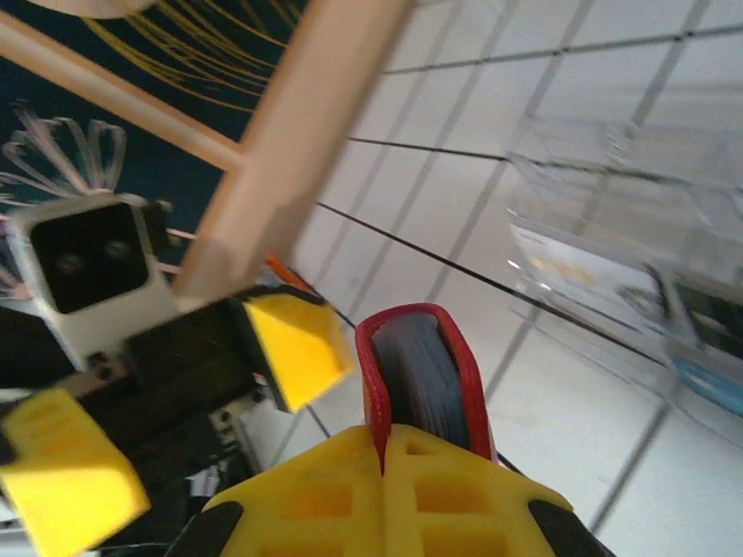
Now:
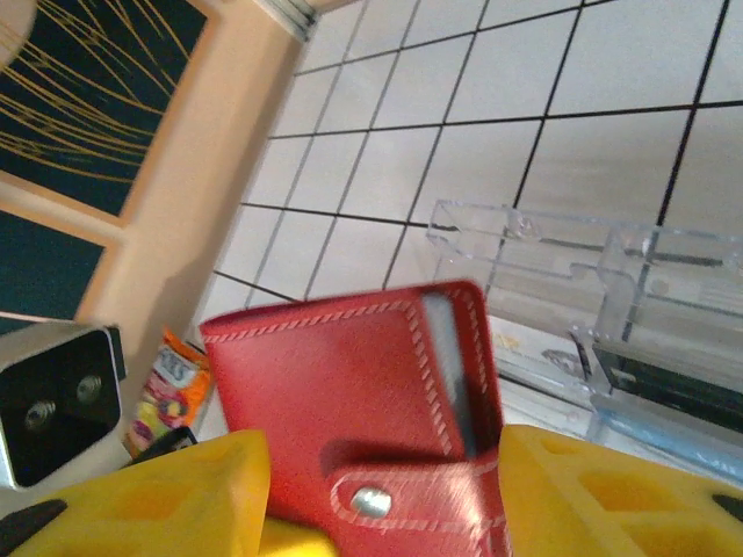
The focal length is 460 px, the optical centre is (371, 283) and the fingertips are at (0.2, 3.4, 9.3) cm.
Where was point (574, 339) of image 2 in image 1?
[652, 273]
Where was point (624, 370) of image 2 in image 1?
[709, 315]
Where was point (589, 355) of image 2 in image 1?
[669, 294]
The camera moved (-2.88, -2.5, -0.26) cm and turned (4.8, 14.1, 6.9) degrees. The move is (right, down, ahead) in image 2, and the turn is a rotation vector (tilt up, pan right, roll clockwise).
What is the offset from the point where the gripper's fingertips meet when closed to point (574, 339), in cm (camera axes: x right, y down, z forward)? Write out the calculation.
In image 1: (652, 273)
Lens distortion: small
With the camera's turn undone = (652, 273) rotated by (-4.8, -14.1, -6.9) degrees = (514, 287)
Parallax in x = 514 - 574 = -60 px
Pixels from centre = 514 - 371 = 143 px
Depth = (focal length * move right - pixels from centre * move ahead) / parallax = (460 * (-2.88) - 143 * (-0.26)) / (-60) = (-1324.8 - (-37.18)) / (-60) = -1287.62 / (-60) = 21.5 cm
Right of the camera = (x - centre x) * depth / focal length = (574 - 371) * 21.5 / 460 = 9.5 cm
Down from the camera = (y - centre y) * depth / focal length = (339 - 283) * 21.5 / 460 = 2.6 cm
Offset = (right, down, depth) - fingertips = (9.5, 2.6, 21.5) - (0.2, 3.4, 9.3) = (9.3, -0.8, 12.2) cm
Between the fingers? no
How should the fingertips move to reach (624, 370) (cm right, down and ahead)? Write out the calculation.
In image 1: (709, 315)
Lens distortion: small
With the camera's turn undone = (709, 315) rotated by (-4.8, -14.1, -6.9) degrees = (564, 318)
Parallax in x = 564 - 624 = -60 px
Pixels from centre = 564 - 371 = 193 px
Depth = (focal length * move right - pixels from centre * move ahead) / parallax = (460 * (-2.88) - 193 * (-0.26)) / (-60) = (-1324.8 - (-50.18)) / (-60) = -1274.62 / (-60) = 21.2 cm
Right of the camera: about 11.8 cm
Down from the camera: about 4.1 cm
Offset = (right, down, depth) - fingertips = (11.8, 4.1, 21.2) - (0.2, 3.4, 9.3) = (11.6, 0.7, 11.9) cm
Between the fingers? no
